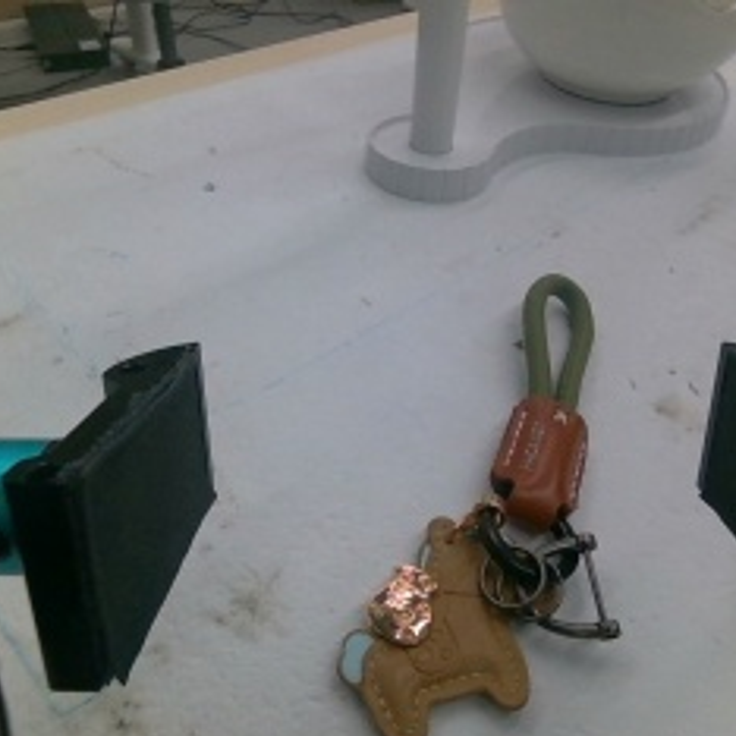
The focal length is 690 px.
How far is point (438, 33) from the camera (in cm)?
26.7
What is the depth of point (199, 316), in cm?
23.4
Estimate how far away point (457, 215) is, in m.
0.292
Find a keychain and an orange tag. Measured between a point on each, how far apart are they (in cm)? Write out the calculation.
Keychain: at (435, 652), depth ≈ 15.3 cm
Orange tag: at (536, 470), depth ≈ 18.3 cm
Offset in the image plane ≈ 4.7 cm
Depth offset = 18.3 − 15.3 = 3.0 cm
Distance = √(offset in the image plane² + depth offset²) = √(4.7² + 3.0²) = 5.6 cm
